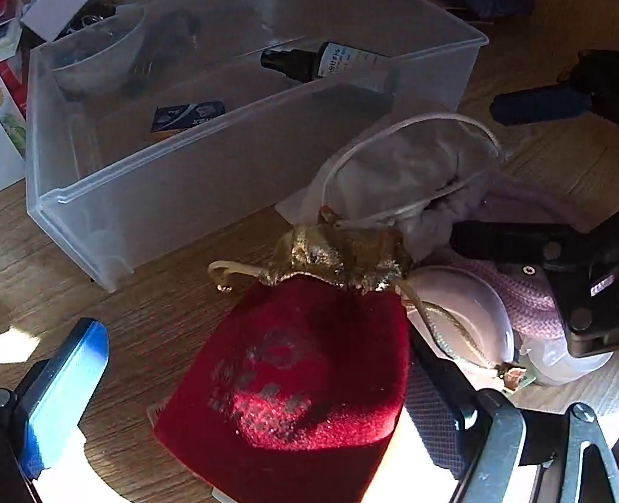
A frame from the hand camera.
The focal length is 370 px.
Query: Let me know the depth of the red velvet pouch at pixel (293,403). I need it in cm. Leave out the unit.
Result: 8.7
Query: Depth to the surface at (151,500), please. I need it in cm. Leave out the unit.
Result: 12.4
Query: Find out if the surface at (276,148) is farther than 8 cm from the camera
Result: Yes
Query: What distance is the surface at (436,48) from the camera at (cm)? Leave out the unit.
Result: 16.4
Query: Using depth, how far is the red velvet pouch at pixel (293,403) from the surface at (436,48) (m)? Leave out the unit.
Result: 0.176
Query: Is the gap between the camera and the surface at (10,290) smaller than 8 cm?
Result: No
